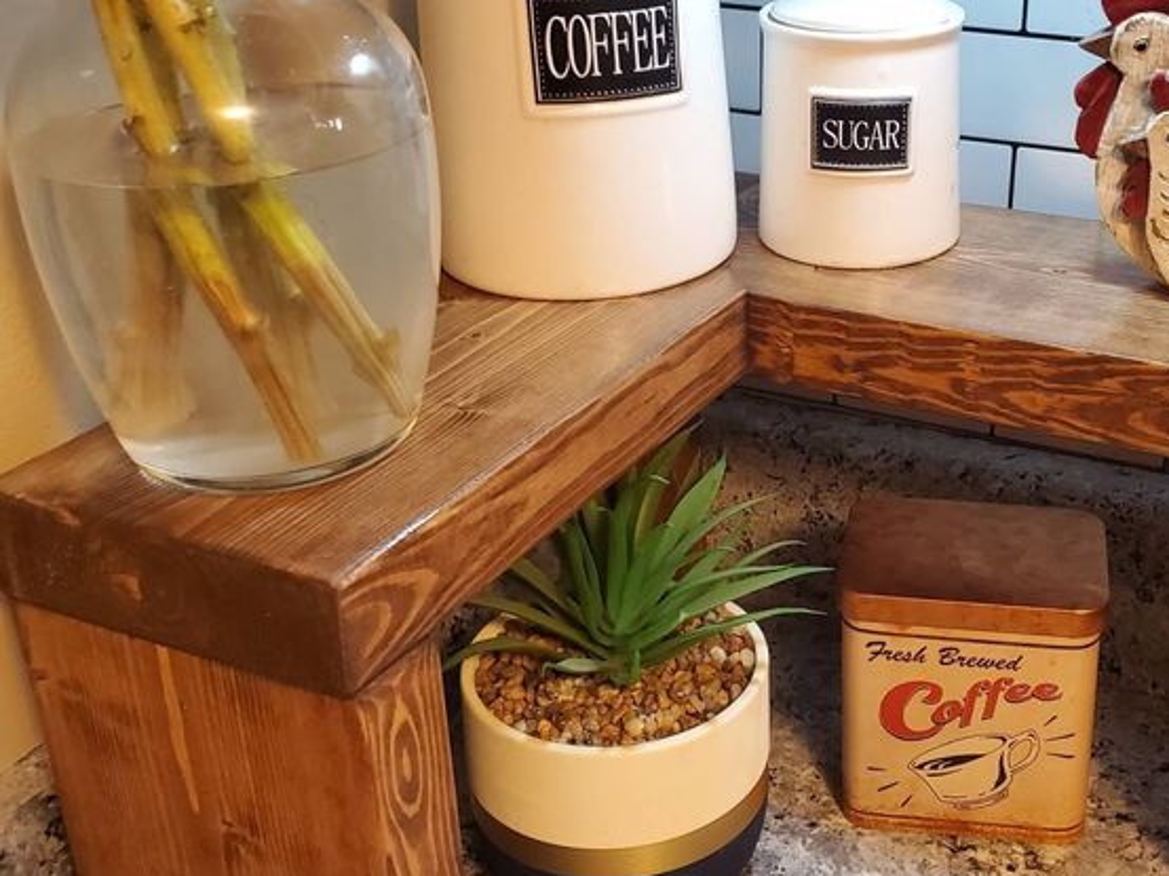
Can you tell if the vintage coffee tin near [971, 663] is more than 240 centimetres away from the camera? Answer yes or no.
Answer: No
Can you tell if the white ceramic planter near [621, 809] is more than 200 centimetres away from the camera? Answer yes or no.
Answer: No
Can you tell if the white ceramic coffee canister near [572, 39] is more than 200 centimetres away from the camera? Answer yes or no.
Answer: No
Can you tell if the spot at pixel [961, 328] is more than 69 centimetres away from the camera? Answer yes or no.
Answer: Yes
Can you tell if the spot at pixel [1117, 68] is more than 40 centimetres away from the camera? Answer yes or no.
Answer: Yes
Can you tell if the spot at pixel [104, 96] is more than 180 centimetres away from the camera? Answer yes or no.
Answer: No
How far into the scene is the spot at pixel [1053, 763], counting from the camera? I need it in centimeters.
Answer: 110.9 centimetres
